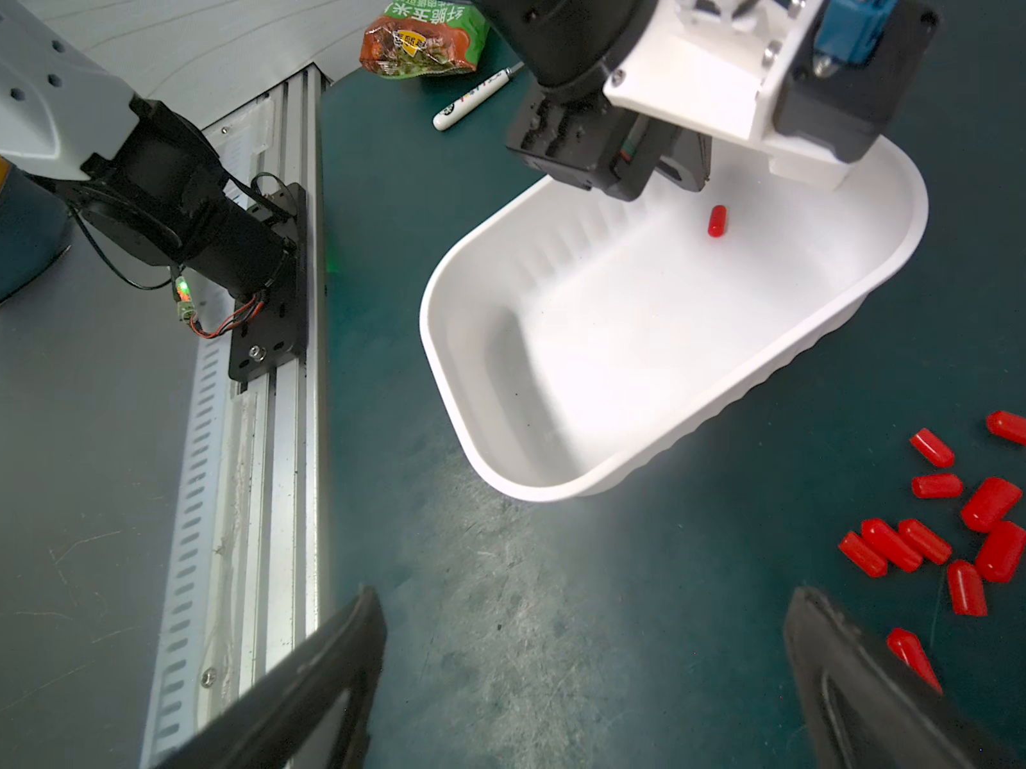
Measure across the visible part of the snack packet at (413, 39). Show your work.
Physical span ≈ 12.2 cm
Edge pixels: (363, 39), (485, 39)
Span in the image = 485 - 363 = 122 px
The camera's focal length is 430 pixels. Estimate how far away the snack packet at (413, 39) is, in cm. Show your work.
Depth = focal length * physical span / span in the image = 430 * 12.2 / 122 = 43.0 cm
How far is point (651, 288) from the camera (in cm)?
29.7
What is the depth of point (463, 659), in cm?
24.0
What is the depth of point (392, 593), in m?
0.27
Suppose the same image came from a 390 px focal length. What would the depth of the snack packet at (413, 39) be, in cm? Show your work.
Depth = focal length * physical span / span in the image = 390 * 12.2 / 122 = 39.0 cm
